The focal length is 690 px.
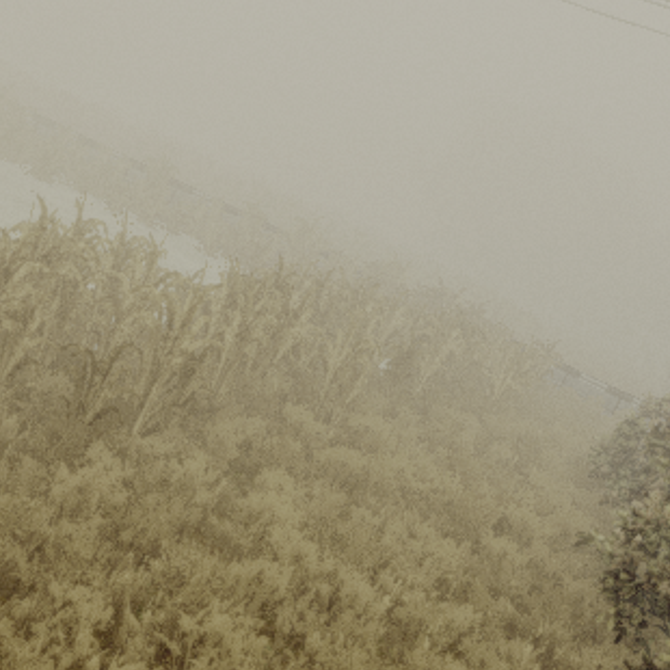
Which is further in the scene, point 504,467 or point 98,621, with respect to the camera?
point 504,467

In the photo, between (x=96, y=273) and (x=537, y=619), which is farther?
(x=96, y=273)

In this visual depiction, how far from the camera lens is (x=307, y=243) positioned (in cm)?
2364

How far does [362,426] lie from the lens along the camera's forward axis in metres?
10.2

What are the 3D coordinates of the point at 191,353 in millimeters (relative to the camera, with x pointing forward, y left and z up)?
(7726, 1483, -154)

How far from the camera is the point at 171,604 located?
5375 millimetres

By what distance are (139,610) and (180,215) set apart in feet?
58.5

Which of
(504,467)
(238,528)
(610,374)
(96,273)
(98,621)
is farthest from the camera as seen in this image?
(610,374)

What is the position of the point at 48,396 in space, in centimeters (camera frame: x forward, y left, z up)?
(760, 286, -58)

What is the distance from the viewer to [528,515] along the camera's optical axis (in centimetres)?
902

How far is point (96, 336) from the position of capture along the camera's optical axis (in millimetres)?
8998

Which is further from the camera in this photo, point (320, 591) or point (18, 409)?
point (18, 409)

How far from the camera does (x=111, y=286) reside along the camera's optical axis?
944 centimetres

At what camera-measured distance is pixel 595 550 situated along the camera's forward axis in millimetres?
9923

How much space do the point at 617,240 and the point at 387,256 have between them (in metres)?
31.2

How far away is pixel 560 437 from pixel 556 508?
504cm

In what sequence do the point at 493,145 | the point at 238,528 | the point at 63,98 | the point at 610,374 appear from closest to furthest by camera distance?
the point at 238,528, the point at 610,374, the point at 63,98, the point at 493,145

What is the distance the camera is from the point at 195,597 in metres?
5.29
